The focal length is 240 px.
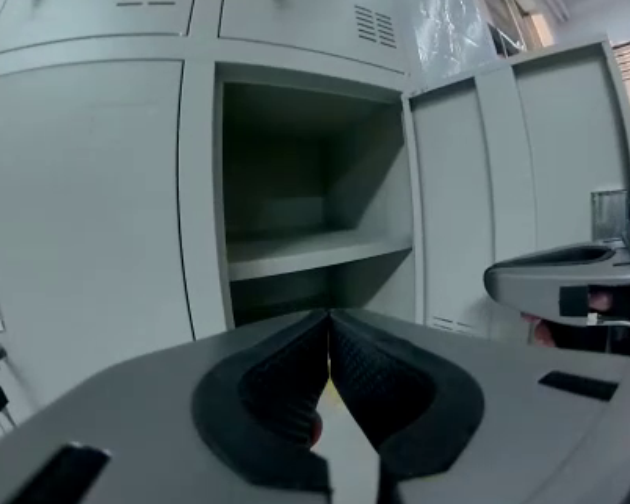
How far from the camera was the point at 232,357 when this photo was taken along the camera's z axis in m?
0.077

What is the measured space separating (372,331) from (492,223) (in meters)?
0.227

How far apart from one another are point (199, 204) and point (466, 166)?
28.7cm

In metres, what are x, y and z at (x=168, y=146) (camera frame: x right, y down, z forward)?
(-0.127, -0.084, 0.170)

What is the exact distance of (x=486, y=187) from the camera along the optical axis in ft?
0.723

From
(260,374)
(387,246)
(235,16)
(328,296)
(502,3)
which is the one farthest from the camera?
(502,3)

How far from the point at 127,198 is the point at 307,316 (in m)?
0.177

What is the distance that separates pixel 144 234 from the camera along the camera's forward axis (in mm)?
176

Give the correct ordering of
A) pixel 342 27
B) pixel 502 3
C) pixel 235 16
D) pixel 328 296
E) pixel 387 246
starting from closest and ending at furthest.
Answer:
pixel 235 16
pixel 342 27
pixel 387 246
pixel 328 296
pixel 502 3

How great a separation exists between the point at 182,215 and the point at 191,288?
0.212ft

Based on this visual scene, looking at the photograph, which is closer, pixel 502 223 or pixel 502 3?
pixel 502 223

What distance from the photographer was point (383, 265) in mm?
452

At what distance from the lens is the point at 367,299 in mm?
522

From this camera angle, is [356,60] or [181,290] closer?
[181,290]

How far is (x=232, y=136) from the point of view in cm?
50.2

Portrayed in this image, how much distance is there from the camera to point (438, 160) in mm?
263

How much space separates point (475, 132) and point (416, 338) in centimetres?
25.4

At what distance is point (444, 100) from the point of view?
231mm

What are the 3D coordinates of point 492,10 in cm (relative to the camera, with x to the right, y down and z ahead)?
(220.5, -278.7, 145.6)

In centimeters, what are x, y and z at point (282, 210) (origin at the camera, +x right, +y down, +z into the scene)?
(-8.6, -10.8, 61.8)

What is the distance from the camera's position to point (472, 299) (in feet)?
0.863

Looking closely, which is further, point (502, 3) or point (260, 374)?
point (502, 3)

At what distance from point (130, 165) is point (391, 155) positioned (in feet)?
1.205
